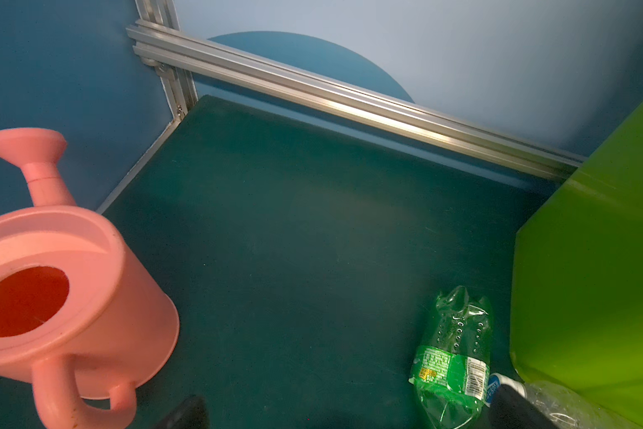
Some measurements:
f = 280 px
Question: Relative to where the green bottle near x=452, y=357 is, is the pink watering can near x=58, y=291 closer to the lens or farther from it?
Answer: closer

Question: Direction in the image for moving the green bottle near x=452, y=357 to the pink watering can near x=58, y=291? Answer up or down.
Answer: up

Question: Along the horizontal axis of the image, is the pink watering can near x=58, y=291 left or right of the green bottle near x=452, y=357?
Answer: left

